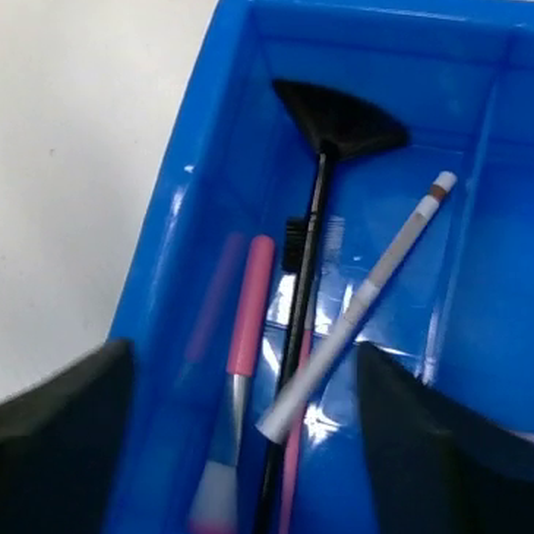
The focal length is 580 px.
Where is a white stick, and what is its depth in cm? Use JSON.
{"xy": [275, 423], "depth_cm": 20.5}
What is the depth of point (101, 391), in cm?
11.3
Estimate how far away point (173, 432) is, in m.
0.191
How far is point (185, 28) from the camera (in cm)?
28.3
